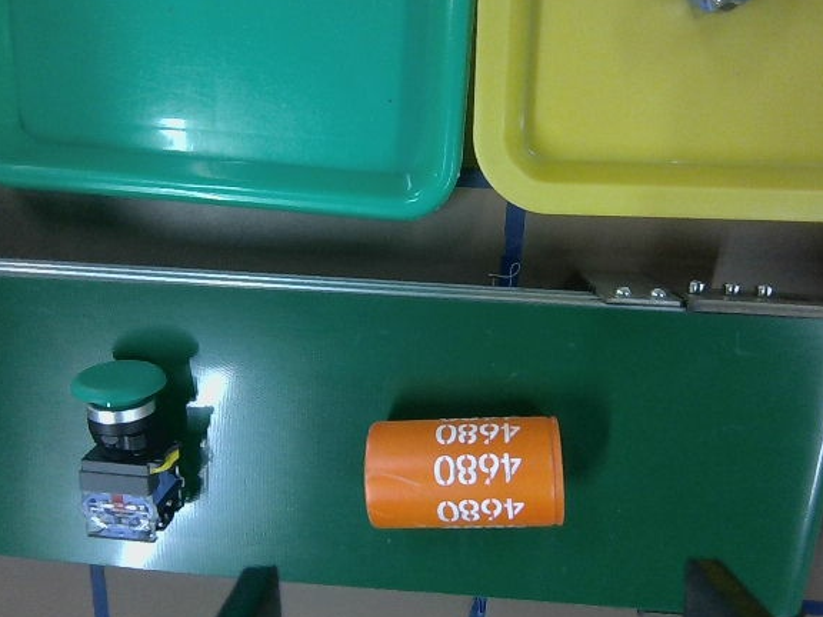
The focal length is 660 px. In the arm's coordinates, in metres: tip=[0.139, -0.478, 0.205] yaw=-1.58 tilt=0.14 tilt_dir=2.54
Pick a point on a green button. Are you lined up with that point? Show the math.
Green button: pixel (119, 384)
Going straight down, the gripper lands at: (479, 399)
Error right in the image ≈ -0.155 m
Error up in the image ≈ 0.012 m
Image right, in the arm's axes = (cos(yaw), sin(yaw)) = (cos(-1.58), sin(-1.58)) = (-0.009, -1.000)
Image up, in the arm's axes = (-sin(yaw), cos(yaw)) = (1.000, -0.009)
Move = error right × image right + error up × image up = -0.155 × (-0.009, -1.000) + 0.012 × (1.000, -0.009) = (0.013, 0.155) m
Target = tip + move = (0.139, -0.478) + (0.013, 0.155) = (0.152, -0.323) m
Distance to move = √(0.013² + 0.155²) = 0.156 m
Lined up (within 0.02 m)? 0.156 ≥ 0.02, so no
